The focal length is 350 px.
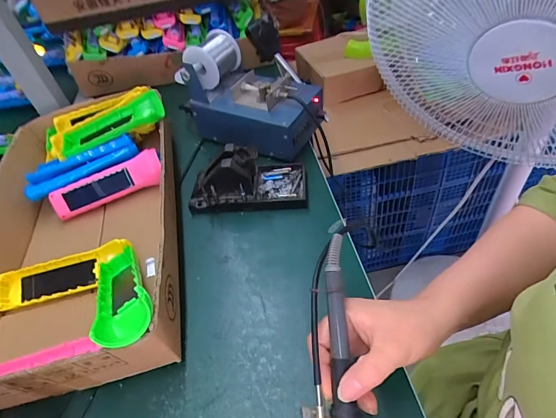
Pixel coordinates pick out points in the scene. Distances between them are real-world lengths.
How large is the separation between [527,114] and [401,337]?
45.6cm

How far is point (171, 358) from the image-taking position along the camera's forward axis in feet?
1.090

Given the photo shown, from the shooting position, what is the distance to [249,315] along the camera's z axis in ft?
1.244

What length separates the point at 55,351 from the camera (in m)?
0.355

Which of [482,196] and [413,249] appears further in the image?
[413,249]

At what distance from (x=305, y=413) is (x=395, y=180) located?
0.769m

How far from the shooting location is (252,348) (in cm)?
35.4

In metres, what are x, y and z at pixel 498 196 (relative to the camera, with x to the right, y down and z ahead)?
(0.433, -0.025, 0.695)

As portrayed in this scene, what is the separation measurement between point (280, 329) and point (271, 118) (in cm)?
28.6

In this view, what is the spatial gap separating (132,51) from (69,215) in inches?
15.45

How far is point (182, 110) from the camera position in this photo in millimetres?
611

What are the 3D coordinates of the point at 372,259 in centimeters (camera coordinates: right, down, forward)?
(31.5, 16.9, 117.8)

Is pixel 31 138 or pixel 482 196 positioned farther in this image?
pixel 482 196

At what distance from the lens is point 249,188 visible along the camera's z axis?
0.473 meters

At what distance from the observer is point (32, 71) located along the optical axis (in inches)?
21.98

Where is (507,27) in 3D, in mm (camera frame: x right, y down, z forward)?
(225, -178, 348)

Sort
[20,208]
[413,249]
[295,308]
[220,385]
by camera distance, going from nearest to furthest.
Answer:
[220,385] < [295,308] < [20,208] < [413,249]

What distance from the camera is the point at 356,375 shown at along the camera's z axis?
0.243m

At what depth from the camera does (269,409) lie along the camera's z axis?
317 millimetres

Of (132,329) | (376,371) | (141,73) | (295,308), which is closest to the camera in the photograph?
(376,371)

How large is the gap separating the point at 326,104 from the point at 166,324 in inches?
30.89

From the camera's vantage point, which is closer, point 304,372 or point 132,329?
point 132,329

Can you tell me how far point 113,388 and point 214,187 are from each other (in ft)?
0.815
